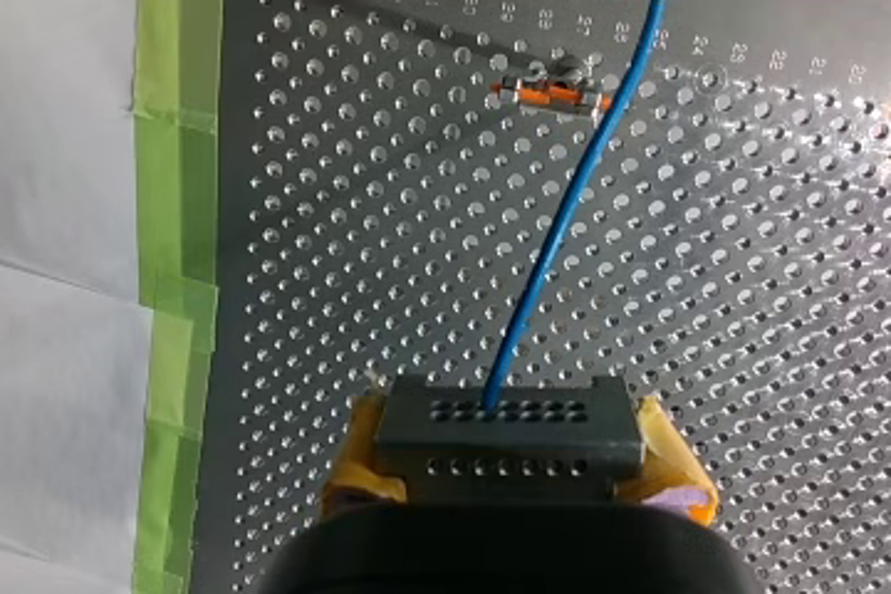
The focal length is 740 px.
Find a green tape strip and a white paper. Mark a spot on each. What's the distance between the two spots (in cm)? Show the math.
Green tape strip: pixel (164, 201), depth: about 44.9 cm
White paper: pixel (60, 337), depth: about 49.6 cm
Difference in the image plane: about 12.2 cm
Depth difference = 49.6 - 44.9 = 4.7 cm
Straight-line distance = sqrt(difference in the image plane^2 + depth difference^2) = sqrt(12.2^2 + 4.7^2) = 13.1 cm
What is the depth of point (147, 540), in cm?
54.4
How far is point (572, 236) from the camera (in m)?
0.424
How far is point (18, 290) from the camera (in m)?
0.487
